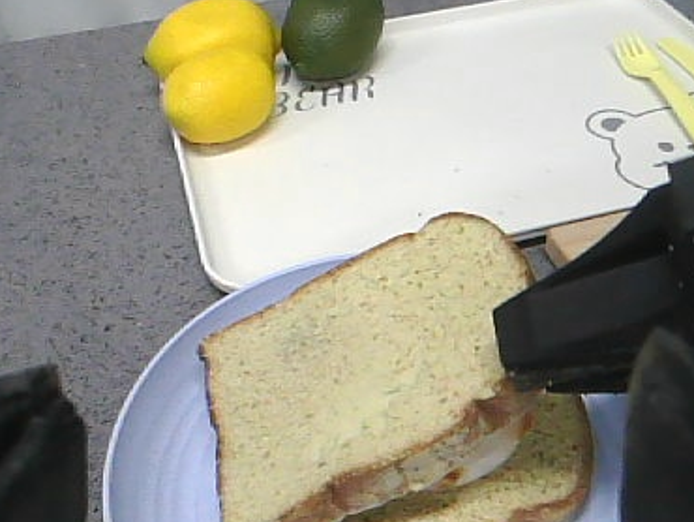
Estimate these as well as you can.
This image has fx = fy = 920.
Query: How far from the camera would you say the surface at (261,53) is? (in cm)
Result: 58.6 cm
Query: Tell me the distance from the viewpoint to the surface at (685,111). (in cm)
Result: 57.1 cm
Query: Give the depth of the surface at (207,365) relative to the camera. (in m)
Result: 0.379 m
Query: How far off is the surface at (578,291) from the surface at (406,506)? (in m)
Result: 0.119 m
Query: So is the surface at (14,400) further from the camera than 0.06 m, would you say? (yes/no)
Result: yes
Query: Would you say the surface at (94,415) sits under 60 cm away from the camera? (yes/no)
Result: yes
